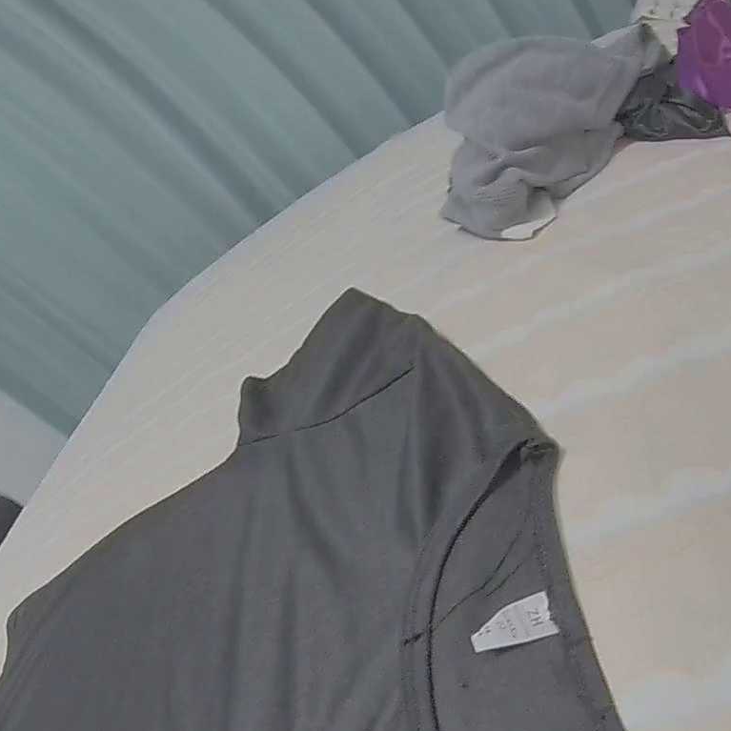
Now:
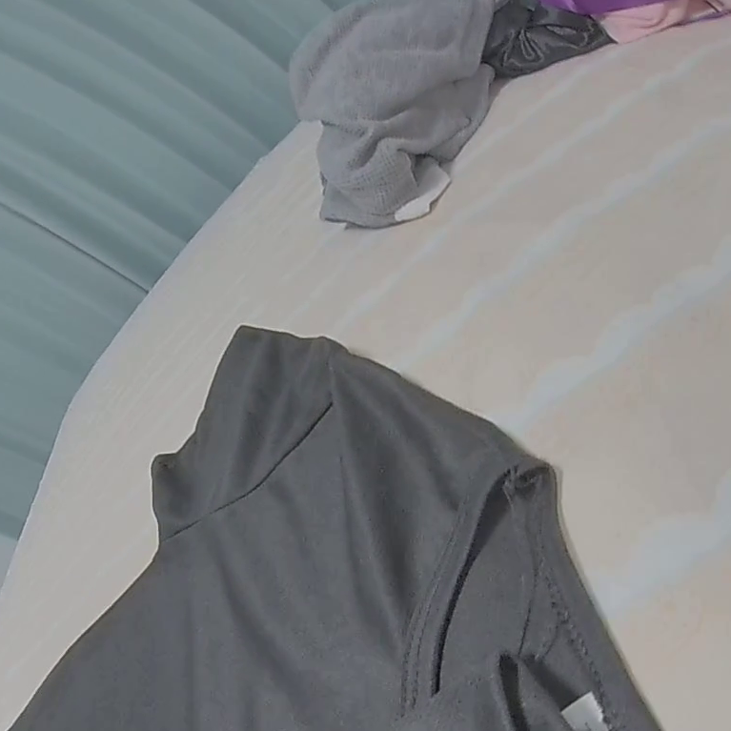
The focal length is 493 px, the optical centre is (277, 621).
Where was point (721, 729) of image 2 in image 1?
[625, 627]
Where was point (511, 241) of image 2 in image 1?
[585, 281]
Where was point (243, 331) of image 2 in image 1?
[352, 292]
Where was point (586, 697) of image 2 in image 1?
[540, 593]
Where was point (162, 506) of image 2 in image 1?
[246, 418]
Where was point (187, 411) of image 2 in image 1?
[284, 345]
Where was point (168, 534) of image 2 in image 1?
[246, 440]
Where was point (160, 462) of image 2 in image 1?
[250, 382]
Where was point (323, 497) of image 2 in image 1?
[387, 435]
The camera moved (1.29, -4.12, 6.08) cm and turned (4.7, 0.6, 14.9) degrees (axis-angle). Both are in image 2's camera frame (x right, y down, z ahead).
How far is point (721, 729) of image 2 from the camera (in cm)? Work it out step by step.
Same point in image 1: (625, 627)
Lens distortion: too large to triangulate
Depth by eye ≈ 8.8 cm
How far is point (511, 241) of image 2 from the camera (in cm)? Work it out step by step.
Same point in image 1: (585, 281)
Lens distortion: too large to triangulate
Depth by eye ≈ 18.9 cm
